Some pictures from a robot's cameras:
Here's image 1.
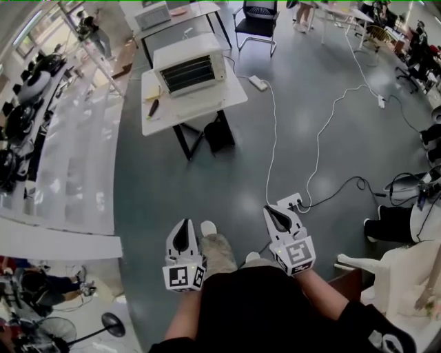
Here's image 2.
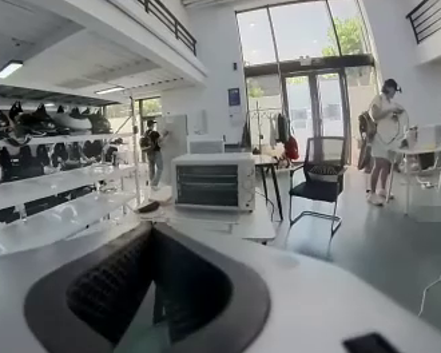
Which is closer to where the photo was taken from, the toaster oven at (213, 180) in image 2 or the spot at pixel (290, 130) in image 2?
toaster oven at (213, 180) in image 2
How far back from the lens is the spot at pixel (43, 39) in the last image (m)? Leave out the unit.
1.65
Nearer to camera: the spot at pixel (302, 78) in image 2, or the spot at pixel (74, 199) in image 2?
spot at pixel (74, 199) in image 2
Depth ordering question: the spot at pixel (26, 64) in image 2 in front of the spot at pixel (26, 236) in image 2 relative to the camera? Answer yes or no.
No.
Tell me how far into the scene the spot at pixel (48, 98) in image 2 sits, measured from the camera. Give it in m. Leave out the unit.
1.45
